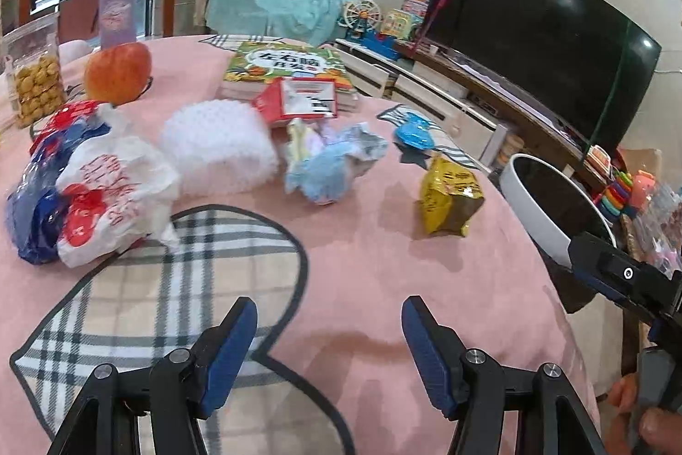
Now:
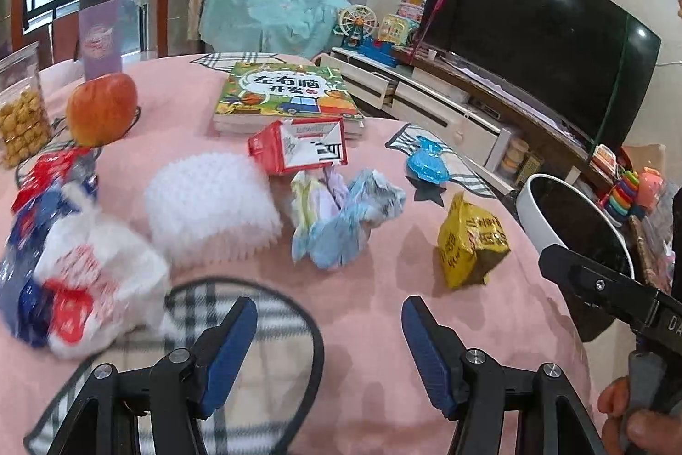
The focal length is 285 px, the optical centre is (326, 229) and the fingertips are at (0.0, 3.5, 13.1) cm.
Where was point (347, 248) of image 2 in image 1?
[333, 181]
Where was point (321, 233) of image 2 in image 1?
[311, 165]
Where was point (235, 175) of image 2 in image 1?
[241, 118]
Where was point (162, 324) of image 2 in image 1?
[165, 233]
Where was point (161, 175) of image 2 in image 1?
[176, 115]
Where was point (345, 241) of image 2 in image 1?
[331, 173]
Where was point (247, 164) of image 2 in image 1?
[251, 112]
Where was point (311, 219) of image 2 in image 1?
[304, 157]
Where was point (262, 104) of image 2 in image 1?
[266, 75]
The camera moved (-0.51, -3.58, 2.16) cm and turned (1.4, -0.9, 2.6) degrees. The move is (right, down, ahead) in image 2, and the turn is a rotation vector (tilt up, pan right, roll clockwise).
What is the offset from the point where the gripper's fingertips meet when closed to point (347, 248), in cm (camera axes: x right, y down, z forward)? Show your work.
Same point in image 1: (333, 181)
Lens distortion: small
With the camera's turn undone = (333, 181) rotated by (-1.4, 0.9, -2.6) degrees = (335, 188)
Disparity in y = 188 - 248 = -60 px
Pixels from centre = 188 - 229 = -41 px
Depth = (focal length · move down - pixels from centre · move ahead) / disparity = (285 · (-3.58) - (-41) · 2.16) / (-60) = (-1020.3 - (-88.56)) / (-60) = -931.74 / (-60) = 15.5 cm
Right of the camera = (x - centre x) · depth / focal length = (347 - 326) · 15.5 / 285 = 1.1 cm
Down from the camera = (y - centre y) · depth / focal length = (248 - 229) · 15.5 / 285 = 1.0 cm
Offset = (right, down, depth) - fingertips = (1.1, 1.0, 15.5) - (0.0, 3.5, 13.1) = (1.1, -2.5, 2.4) cm
Between the fingers? no
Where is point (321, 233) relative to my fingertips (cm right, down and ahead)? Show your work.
Same point in image 1: (311, 165)
Lens distortion: small
With the camera's turn undone = (311, 165) rotated by (-1.4, 0.9, -2.6) degrees = (313, 173)
Disparity in y = 173 - 233 = -60 px
Pixels from centre = 173 - 229 = -56 px
Depth = (focal length · move down - pixels from centre · move ahead) / disparity = (285 · (-3.58) - (-56) · 2.16) / (-60) = (-1020.3 - (-120.96)) / (-60) = -899.34 / (-60) = 15.0 cm
Right of the camera = (x - centre x) · depth / focal length = (321 - 326) · 15.0 / 285 = -0.3 cm
Down from the camera = (y - centre y) · depth / focal length = (233 - 229) · 15.0 / 285 = 0.2 cm
Offset = (right, down, depth) - fingertips = (-0.3, 0.2, 15.0) - (0.0, 3.5, 13.1) = (-0.3, -3.3, 1.9) cm
Between the fingers? no
